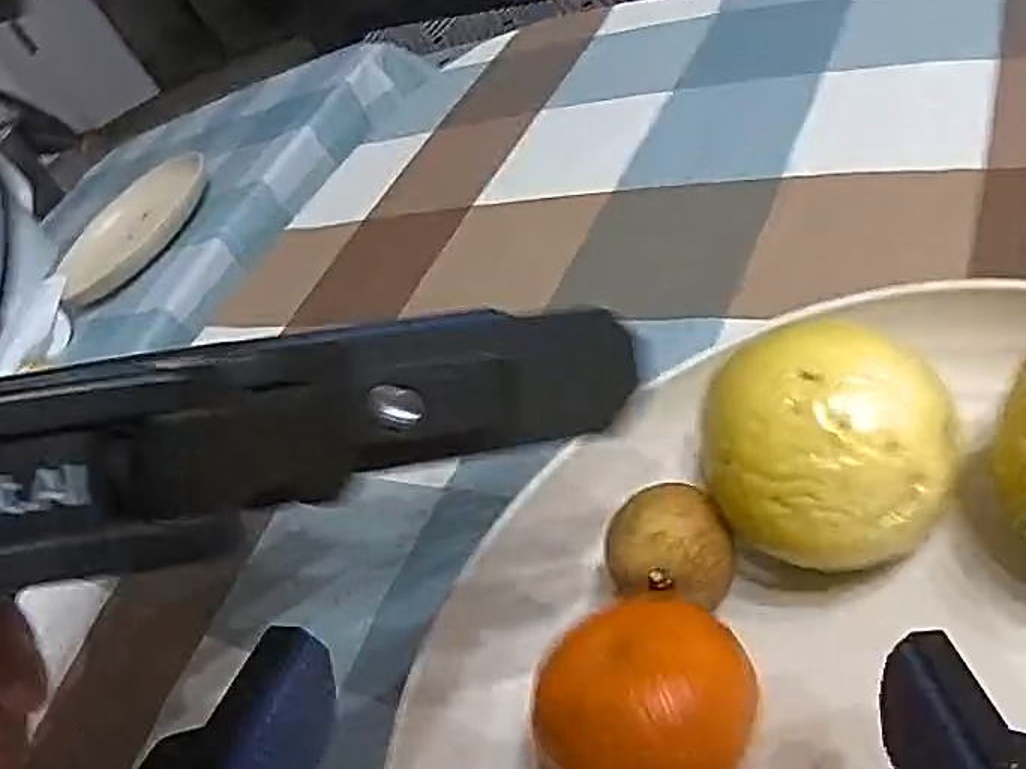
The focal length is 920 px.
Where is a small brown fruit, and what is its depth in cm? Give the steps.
Pixel: (668, 540)
Edges: (606, 531), (733, 552)
Span in pixels = √((733 - 606)² + (552 - 531)²) = 129 px
Physical span ≈ 2.6 cm
Distance from the camera = focal length · physical span / span in pixels = 920 · 2.6 / 129 = 18.5 cm
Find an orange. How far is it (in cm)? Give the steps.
Pixel: (642, 708)
Edges: (544, 762), (747, 660)
Span in pixels = √((747 - 544)² + (762 - 660)²) = 227 px
Physical span ≈ 4.0 cm
Distance from the camera = focal length · physical span / span in pixels = 920 · 4.0 / 227 = 16.2 cm
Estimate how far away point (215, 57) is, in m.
2.40
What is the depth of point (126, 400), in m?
0.08
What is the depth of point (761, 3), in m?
0.38
